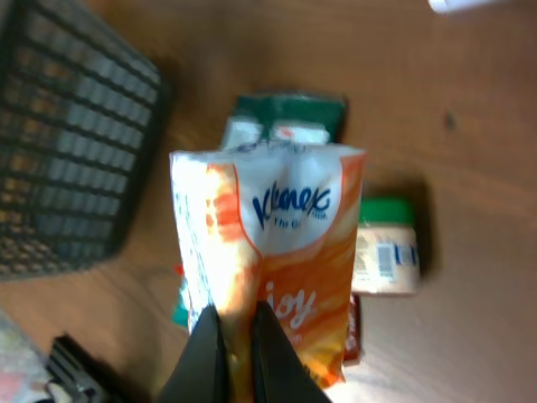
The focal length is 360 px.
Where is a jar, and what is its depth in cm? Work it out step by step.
Position in the image: (385, 274)
Opposite edges: (385, 198), (385, 293)
Size in pixels = 293 - 198 = 95 px
Physical size ≈ 8.3 cm
Distance = focal length · physical size / size in pixels = 360 · 8.3 / 95 = 31.5 cm
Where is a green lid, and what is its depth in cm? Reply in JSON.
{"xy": [385, 211], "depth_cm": 32.1}
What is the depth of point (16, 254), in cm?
44.7
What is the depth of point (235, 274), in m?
0.086
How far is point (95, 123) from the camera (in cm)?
47.9
